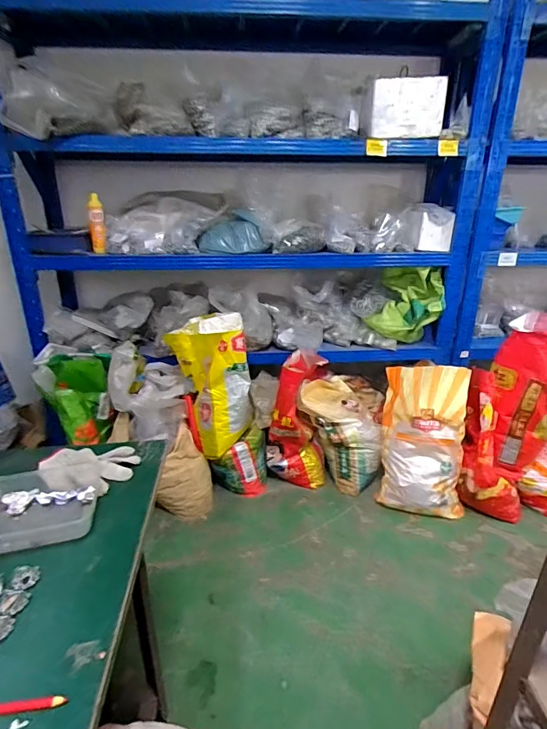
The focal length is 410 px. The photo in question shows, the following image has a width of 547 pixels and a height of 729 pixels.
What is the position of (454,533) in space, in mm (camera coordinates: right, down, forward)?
(735, 685, 1670)

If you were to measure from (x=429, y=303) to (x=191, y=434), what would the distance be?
1.25 m

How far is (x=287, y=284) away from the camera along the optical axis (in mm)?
1889

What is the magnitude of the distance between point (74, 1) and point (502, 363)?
2.18m

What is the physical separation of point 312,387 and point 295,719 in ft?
4.17

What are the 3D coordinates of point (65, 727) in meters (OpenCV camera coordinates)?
(-0.227, 0.396, 0.449)

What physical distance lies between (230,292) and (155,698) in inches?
56.35

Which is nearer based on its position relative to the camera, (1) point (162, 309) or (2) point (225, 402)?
(2) point (225, 402)

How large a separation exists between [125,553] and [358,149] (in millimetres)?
1662

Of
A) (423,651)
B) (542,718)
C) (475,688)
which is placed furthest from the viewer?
(423,651)

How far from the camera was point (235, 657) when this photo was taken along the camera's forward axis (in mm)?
1207

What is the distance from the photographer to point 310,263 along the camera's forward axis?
73.27 inches

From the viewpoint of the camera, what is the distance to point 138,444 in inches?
36.84

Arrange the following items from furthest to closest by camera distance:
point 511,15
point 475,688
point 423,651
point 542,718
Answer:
point 511,15 → point 423,651 → point 475,688 → point 542,718

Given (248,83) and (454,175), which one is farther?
(454,175)

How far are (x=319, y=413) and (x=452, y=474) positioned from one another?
615mm

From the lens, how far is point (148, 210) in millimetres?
1824

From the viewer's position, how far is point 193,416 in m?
1.79

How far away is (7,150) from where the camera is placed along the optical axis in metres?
1.50

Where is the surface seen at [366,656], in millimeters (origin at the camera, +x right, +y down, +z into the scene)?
(278, 873, 1233)

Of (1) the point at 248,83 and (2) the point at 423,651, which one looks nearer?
(2) the point at 423,651

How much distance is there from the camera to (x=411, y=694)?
1.13m

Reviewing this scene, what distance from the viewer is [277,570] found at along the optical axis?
5.043 feet
